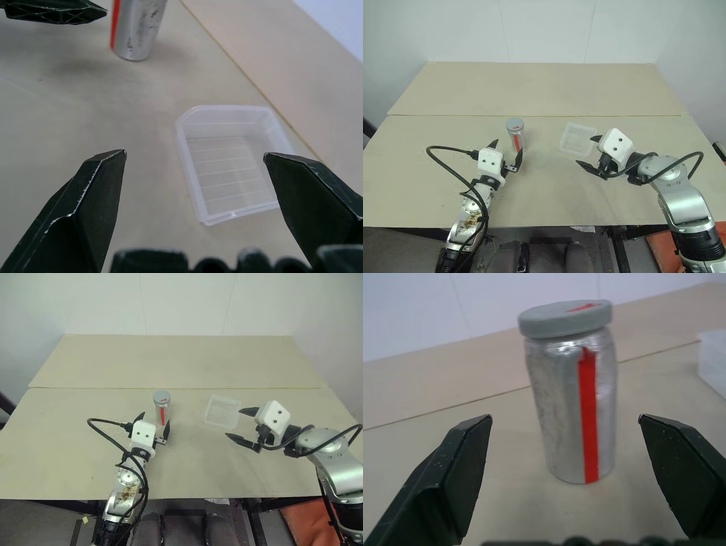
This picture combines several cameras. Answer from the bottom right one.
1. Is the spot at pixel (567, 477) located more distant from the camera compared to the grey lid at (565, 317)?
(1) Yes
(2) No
(1) Yes
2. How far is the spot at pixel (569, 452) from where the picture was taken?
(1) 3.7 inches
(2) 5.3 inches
(2) 5.3 inches
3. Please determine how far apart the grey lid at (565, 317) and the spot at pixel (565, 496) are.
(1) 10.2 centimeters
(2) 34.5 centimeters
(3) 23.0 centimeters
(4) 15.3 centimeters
(1) 10.2 centimeters
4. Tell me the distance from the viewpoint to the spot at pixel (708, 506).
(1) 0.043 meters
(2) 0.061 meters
(2) 0.061 meters
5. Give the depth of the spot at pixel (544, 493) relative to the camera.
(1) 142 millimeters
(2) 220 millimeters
(1) 142 millimeters
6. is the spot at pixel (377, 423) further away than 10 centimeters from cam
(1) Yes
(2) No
(1) Yes
